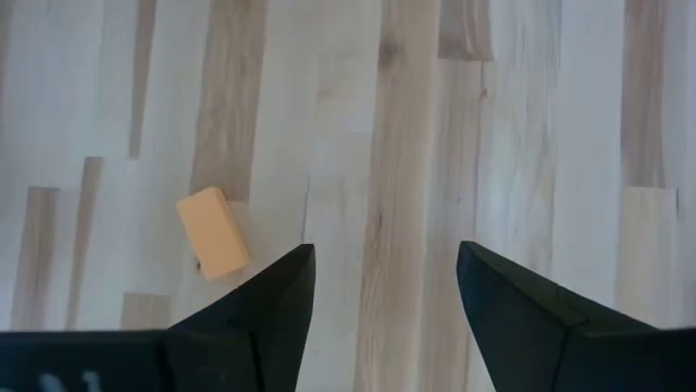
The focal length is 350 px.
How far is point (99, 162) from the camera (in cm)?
27.2
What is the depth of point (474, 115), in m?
0.257
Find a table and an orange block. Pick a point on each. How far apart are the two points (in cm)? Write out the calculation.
Table: at (522, 130), depth: about 25.4 cm
Orange block: at (212, 231), depth: about 24.7 cm
Gap in the image plane: about 23.2 cm
Depth gap = 25.4 - 24.7 = 0.7 cm
Distance = sqrt(gap in the image plane^2 + depth gap^2) = sqrt(23.2^2 + 0.7^2) = 23.2 cm
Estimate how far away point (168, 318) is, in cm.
26.0
